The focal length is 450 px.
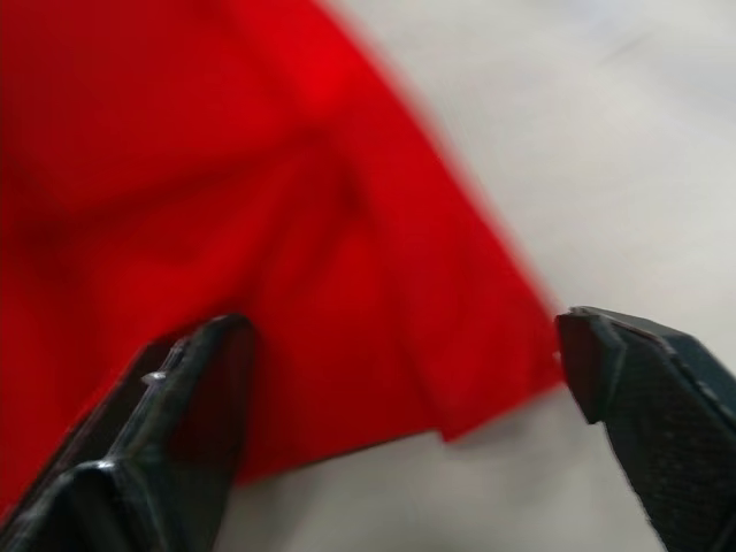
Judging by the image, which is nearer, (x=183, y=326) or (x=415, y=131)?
(x=183, y=326)

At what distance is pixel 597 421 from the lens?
85 millimetres

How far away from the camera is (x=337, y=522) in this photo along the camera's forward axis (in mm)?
89

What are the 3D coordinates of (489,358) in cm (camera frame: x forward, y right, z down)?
(9.5, 2.6, 1.8)

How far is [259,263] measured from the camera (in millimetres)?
105

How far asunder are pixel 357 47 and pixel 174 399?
123 millimetres

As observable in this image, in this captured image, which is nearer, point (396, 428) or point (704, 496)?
point (704, 496)

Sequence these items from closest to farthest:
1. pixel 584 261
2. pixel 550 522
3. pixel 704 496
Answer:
pixel 704 496 < pixel 550 522 < pixel 584 261

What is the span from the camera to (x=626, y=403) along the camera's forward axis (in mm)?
77

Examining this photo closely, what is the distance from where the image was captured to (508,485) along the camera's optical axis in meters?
0.090

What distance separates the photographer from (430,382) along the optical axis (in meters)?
0.093

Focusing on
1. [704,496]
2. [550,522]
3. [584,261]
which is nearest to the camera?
[704,496]

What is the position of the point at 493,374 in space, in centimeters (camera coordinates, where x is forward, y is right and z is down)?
(9.4, 2.6, 2.1)

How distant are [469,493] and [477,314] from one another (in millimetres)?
37

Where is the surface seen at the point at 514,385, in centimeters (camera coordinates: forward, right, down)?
(9.3, 3.1, 2.3)

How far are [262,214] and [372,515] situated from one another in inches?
2.84

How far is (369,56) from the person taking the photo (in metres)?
0.142

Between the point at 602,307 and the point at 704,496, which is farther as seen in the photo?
the point at 602,307

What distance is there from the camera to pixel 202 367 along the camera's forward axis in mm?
70

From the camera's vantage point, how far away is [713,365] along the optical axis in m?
0.065

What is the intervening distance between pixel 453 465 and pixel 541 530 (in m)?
0.020

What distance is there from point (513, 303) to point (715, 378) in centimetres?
4.3
